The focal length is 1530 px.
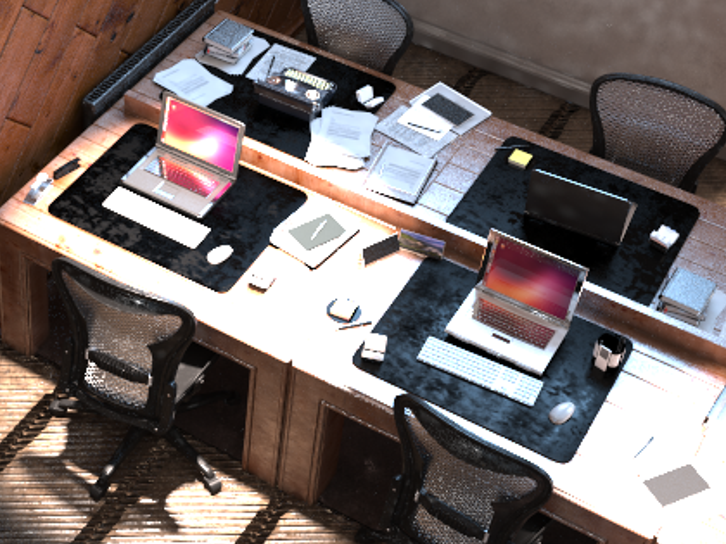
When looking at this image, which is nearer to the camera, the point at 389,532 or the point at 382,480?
the point at 389,532

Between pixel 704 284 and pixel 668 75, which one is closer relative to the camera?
pixel 704 284

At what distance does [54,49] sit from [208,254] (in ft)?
3.53

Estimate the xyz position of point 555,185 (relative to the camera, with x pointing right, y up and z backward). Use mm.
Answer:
(743, 341, -6093)

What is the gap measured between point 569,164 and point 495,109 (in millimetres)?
1494

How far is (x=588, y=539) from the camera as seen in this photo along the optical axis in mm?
6124

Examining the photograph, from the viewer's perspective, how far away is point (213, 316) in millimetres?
5720

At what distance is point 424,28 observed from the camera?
8.26 m

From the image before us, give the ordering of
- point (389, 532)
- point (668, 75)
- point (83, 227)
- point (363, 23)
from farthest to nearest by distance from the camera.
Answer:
point (668, 75)
point (363, 23)
point (83, 227)
point (389, 532)

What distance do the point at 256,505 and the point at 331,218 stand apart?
1.16 m

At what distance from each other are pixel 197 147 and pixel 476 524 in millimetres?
1944

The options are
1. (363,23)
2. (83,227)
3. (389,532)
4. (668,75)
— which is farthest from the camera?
(668,75)

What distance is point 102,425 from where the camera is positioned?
6238 mm

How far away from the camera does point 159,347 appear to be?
551 centimetres

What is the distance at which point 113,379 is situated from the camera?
19.1 feet

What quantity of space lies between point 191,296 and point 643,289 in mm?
1739

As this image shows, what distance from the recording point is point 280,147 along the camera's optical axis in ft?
21.1

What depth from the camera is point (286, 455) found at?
19.6ft

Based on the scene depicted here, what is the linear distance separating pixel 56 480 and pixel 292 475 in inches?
36.7

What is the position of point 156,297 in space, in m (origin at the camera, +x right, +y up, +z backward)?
(-0.72, -0.09, -5.31)

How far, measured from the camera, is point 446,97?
6.78 metres

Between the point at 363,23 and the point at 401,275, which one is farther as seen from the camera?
the point at 363,23

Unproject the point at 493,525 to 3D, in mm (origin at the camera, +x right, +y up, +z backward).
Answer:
(425, -842, -5288)
